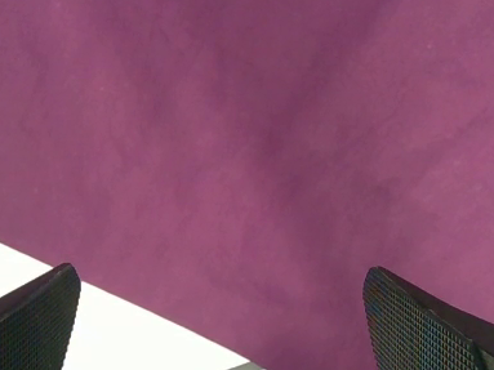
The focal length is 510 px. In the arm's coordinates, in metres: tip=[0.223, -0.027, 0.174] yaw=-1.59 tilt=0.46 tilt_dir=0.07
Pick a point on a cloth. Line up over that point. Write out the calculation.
Cloth: at (228, 102)
Spot straight below the gripper: (236, 130)
Error right in the picture ≈ -0.004 m
Error up in the picture ≈ 0.017 m
Picture right, in the arm's axes = (cos(yaw), sin(yaw)) = (cos(-1.59), sin(-1.59)) = (-0.019, -1.000)
Picture up, in the arm's axes = (-sin(yaw), cos(yaw)) = (1.000, -0.019)
Move = error right × picture right + error up × picture up = -0.004 × (-0.019, -1.000) + 0.017 × (1.000, -0.019) = (0.017, 0.004) m
Target = tip + move = (0.223, -0.027) + (0.017, 0.004) = (0.240, -0.023) m
Length of the move = √(0.017² + 0.004²) = 0.017 m
Lined up before moving (within 0.02 m)? 0.017 < 0.02, so yes
